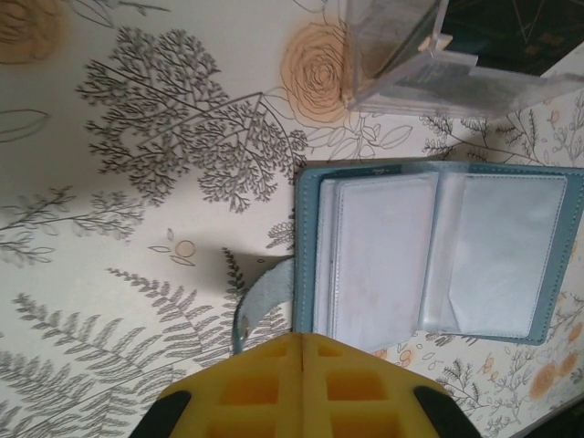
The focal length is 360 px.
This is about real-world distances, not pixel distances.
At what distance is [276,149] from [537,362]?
0.32m

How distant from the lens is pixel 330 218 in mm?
158

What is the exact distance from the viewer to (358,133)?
0.16m

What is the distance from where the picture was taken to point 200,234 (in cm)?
14.2

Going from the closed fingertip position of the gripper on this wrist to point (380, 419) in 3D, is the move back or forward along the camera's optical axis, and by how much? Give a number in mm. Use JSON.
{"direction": "back", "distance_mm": 35}

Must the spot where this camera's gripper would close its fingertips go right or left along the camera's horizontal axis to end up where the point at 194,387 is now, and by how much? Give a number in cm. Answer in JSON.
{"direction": "left", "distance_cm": 2.1}

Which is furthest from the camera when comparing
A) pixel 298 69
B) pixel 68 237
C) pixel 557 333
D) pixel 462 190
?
pixel 557 333

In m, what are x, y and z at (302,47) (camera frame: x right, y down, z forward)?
(0.003, -0.068, 0.139)

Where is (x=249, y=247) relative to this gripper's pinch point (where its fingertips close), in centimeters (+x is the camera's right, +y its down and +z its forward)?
(-2.1, -2.2, 6.0)

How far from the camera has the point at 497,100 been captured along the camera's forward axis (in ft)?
0.55

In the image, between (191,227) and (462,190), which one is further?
(462,190)

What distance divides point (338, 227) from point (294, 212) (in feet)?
0.07

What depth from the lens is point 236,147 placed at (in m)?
0.14

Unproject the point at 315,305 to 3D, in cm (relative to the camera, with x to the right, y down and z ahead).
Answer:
(1.0, 4.1, 17.0)

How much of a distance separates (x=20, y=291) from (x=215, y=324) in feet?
0.24

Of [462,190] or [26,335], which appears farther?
[462,190]

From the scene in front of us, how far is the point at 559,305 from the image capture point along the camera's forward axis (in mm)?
304

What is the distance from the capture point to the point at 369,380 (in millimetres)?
71

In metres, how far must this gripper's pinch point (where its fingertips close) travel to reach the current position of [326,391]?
0.03

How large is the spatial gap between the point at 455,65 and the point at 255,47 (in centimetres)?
7.1

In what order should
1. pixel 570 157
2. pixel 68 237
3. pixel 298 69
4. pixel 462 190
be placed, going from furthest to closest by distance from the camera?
1. pixel 570 157
2. pixel 462 190
3. pixel 298 69
4. pixel 68 237

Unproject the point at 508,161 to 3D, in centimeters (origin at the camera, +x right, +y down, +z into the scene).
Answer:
(13.2, -3.6, 21.8)

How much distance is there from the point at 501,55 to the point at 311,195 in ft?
0.32

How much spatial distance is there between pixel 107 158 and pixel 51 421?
104 millimetres

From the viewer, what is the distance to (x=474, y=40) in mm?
136

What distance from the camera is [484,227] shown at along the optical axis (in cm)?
18.7
